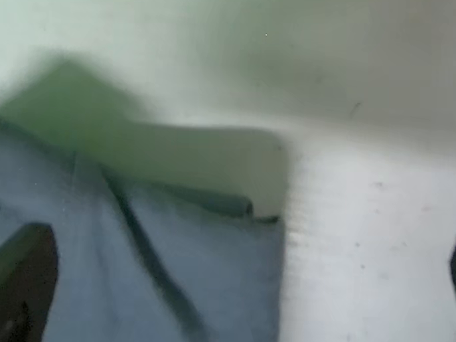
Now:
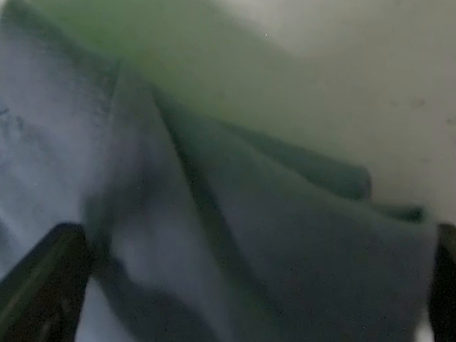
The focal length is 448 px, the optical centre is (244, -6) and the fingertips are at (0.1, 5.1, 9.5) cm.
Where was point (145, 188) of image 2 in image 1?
[97, 237]
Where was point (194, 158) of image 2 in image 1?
[133, 210]
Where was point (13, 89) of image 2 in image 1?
out of view
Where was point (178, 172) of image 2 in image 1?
[122, 222]
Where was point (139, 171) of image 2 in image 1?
[93, 225]
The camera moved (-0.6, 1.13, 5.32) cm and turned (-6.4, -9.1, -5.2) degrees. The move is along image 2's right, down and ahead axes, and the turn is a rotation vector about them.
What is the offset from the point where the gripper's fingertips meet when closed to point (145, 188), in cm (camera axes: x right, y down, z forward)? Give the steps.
In image 1: (97, 237)
Lens distortion: small, but non-square pixels can throw off triangulation
Depth ≈ 9.0 cm
Right of the camera ≈ -2.0 cm
Down from the camera ≈ 3.6 cm
From the fingertips = (right, down, depth) − fingertips = (-2.0, 3.6, 9.0) − (0.1, 5.1, 9.5) = (-2.1, -1.5, -0.5) cm
Between the fingers? maybe
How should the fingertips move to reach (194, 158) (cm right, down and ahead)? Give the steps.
In image 1: (133, 210)
Lens distortion: small, but non-square pixels can throw off triangulation
Depth ≈ 9.3 cm
Right of the camera ≈ -1.1 cm
Down from the camera ≈ 3.2 cm
From the fingertips = (right, down, depth) − fingertips = (-1.1, 3.2, 9.3) − (0.1, 5.1, 9.5) = (-1.2, -1.9, -0.2) cm
Between the fingers? maybe
